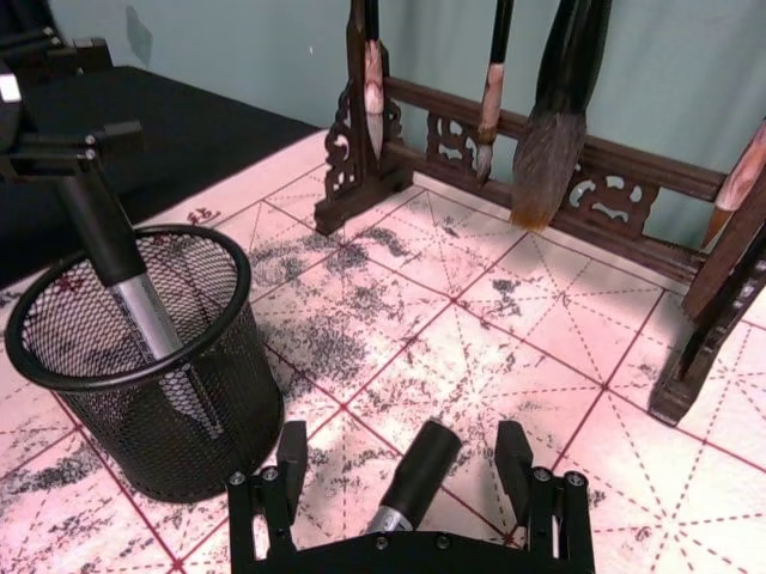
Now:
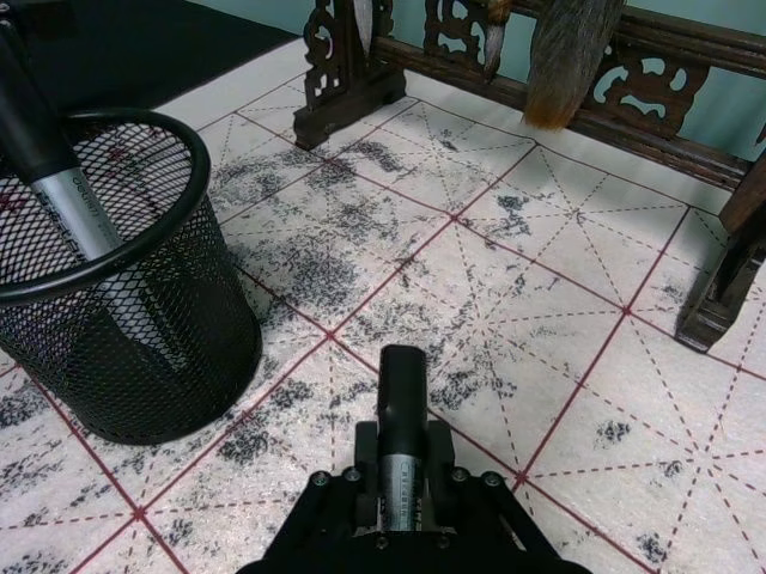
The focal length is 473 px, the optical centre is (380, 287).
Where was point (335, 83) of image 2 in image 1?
[351, 178]
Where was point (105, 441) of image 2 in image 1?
[149, 499]
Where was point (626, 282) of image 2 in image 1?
[605, 360]
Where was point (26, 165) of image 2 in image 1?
[107, 273]
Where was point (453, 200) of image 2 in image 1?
[452, 283]
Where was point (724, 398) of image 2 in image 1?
[690, 469]
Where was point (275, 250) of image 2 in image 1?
[297, 328]
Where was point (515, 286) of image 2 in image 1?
[506, 363]
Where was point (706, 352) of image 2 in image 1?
[676, 426]
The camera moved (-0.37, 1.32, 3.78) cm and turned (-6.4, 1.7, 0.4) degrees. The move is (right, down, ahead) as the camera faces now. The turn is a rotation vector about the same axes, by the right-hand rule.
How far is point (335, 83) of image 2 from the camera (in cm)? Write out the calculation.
In image 1: (351, 178)
Lens distortion: small
With the camera's turn undone = (351, 178) rotated by (6.4, -1.7, -0.4) degrees = (335, 121)
Parallax in y = 121 - 83 = 38 px
Pixels from centre = 121 - 287 = -166 px
Depth = (focal length * move down - pixels from centre * move ahead) / parallax = (473 * 1.32 - (-166) * 3.78) / 38 = (624.36 - (-627.48)) / 38 = 1251.84 / 38 = 32.9 cm
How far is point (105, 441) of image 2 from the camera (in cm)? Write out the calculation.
In image 1: (149, 499)
Lens distortion: small
With the camera's turn undone = (149, 499) rotated by (6.4, -1.7, -0.4) degrees = (143, 442)
Parallax in x = 143 - 105 = 38 px
Pixels from centre = 143 - 380 = -237 px
Depth = (focal length * move right - pixels from centre * move ahead) / parallax = (473 * (-0.37) - (-237) * 3.78) / 38 = (-175.01 - (-895.86)) / 38 = 720.85 / 38 = 19.0 cm
